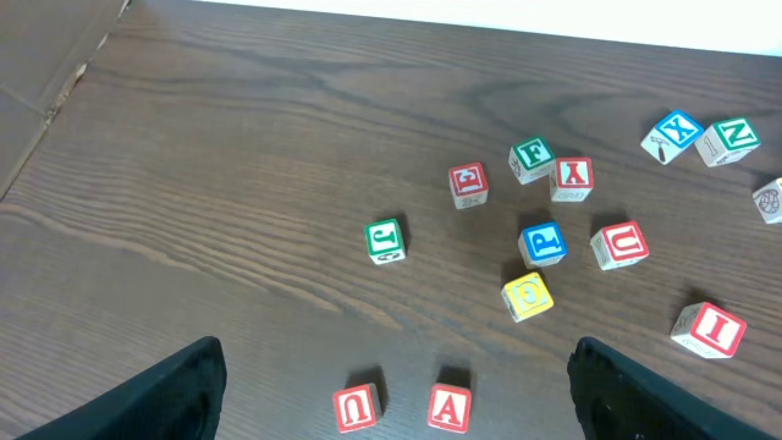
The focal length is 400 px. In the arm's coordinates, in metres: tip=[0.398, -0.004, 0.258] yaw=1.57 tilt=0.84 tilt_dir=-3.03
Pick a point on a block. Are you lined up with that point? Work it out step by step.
Block: at (706, 330)
Spot straight below the gripper: (430, 372)
Offset right in the picture ≈ 0.208 m
Offset up in the picture ≈ 0.029 m
Picture right, in the arm's axes = (cos(yaw), sin(yaw)) = (cos(1.57), sin(1.57)) = (0.001, 1.000)
Picture up, in the arm's axes = (-sin(yaw), cos(yaw)) = (-1.000, 0.001)
Move = offset right × picture right + offset up × picture up = 0.208 × (0.001, 1.000) + 0.029 × (-1.000, 0.001) = (-0.029, 0.208) m
New position = tip + move = (0.398, -0.004) + (-0.029, 0.208) = (0.369, 0.204) m
Distance to move = √((-0.029)² + 0.208²) = 0.210 m
Lined up (within 0.02 m)? 0.210 ≥ 0.02, so no
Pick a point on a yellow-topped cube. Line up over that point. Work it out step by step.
Yellow-topped cube: at (526, 292)
Spot straight below the gripper: (430, 372)
Offset right in the picture ≈ 0.080 m
Offset up in the picture ≈ 0.060 m
Picture right, in the arm's axes = (cos(yaw), sin(yaw)) = (cos(1.57), sin(1.57)) = (0.001, 1.000)
Picture up, in the arm's axes = (-sin(yaw), cos(yaw)) = (-1.000, 0.001)
Move = offset right × picture right + offset up × picture up = 0.080 × (0.001, 1.000) + 0.060 × (-1.000, 0.001) = (-0.060, 0.080) m
New position = tip + move = (0.398, -0.004) + (-0.060, 0.080) = (0.338, 0.076) m
Distance to move = √((-0.060)² + 0.080²) = 0.100 m
Lined up before the move (within 0.02 m)? 0.100 ≥ 0.02, so no
